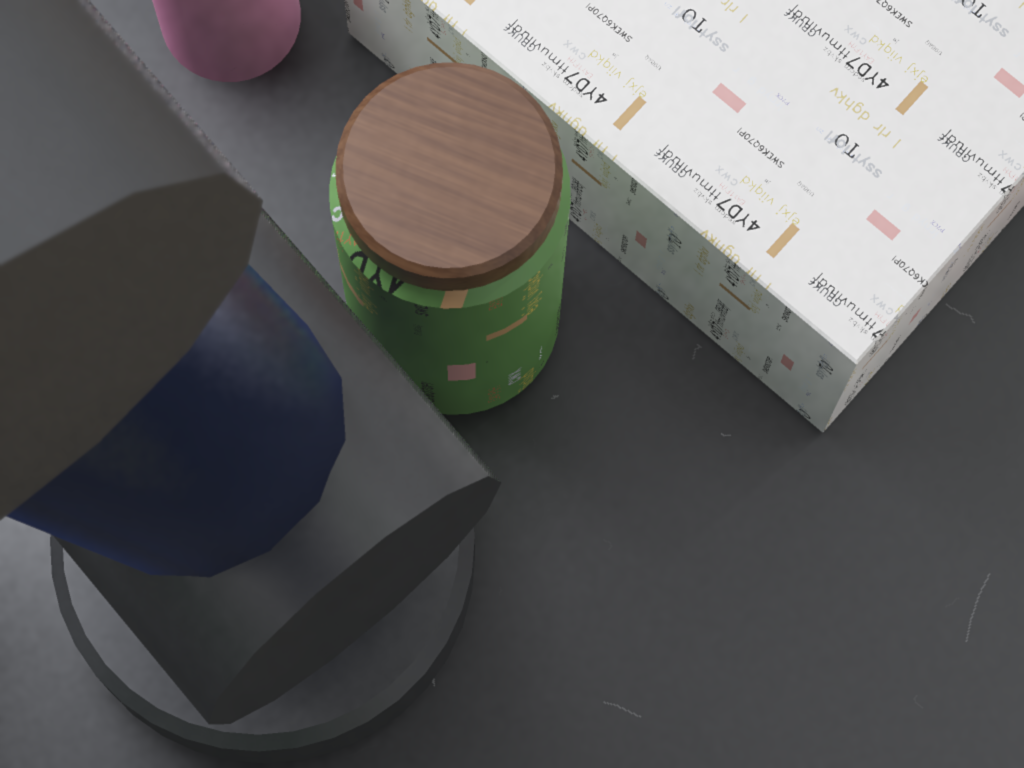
Operator: Tell me how far into the scene the jar at (454,230) sits, measured from the camera. (in metres)
Robot: 0.684 metres
Operator: Tell me which of the surface at (483,582) and the surface at (128,289) sits nearer to the lens.
Robot: the surface at (128,289)
Operator: Give me the range from the camera to the surface at (1011,658). (in metres)
Robot: 0.796 metres
Operator: So how far away from us is the surface at (536,571) in this picture? (in metres)
Robot: 0.801 metres
Operator: closer to camera: the surface at (917,199) or the surface at (276,354)?
Robot: the surface at (276,354)
